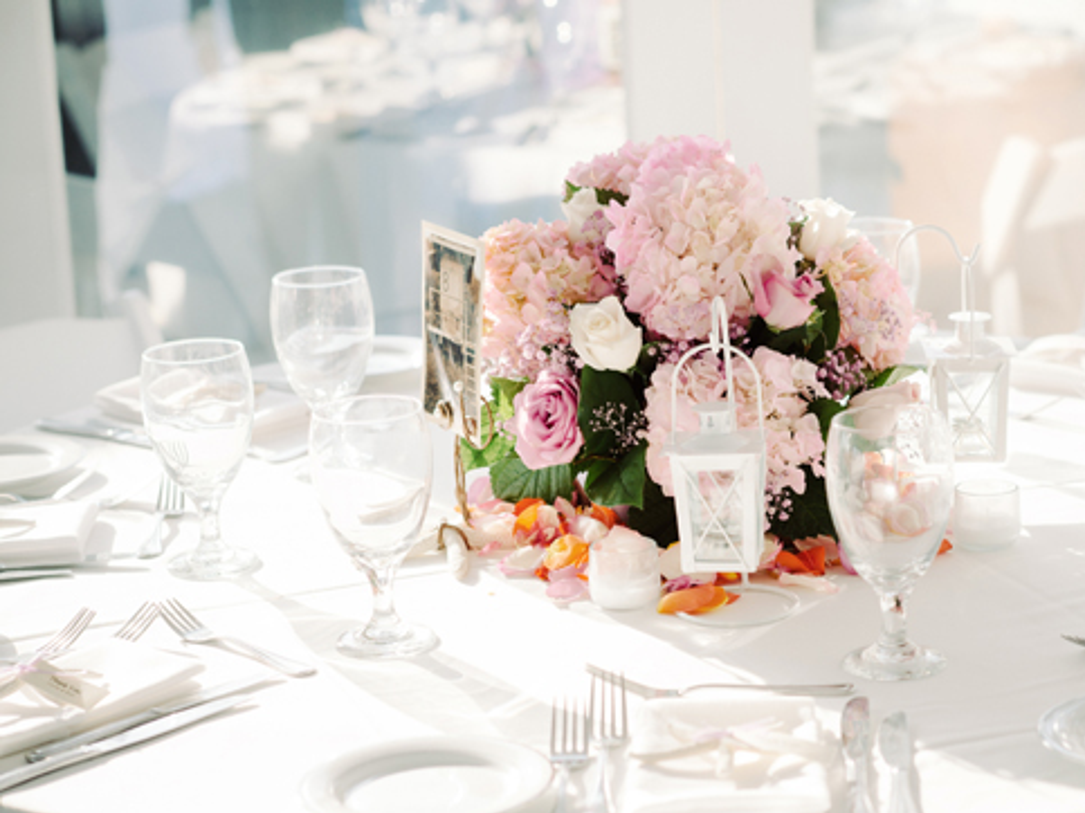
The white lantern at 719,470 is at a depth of 1.5 m.
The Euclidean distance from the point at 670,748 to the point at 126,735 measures 0.4 m.
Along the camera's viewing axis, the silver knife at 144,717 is 1.3 m out.
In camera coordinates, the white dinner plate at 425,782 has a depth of 1.2 m.
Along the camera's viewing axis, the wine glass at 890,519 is 1.4 m out.
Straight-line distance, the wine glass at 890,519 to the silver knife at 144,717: 0.5 m.
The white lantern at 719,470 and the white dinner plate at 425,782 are 0.4 m apart.
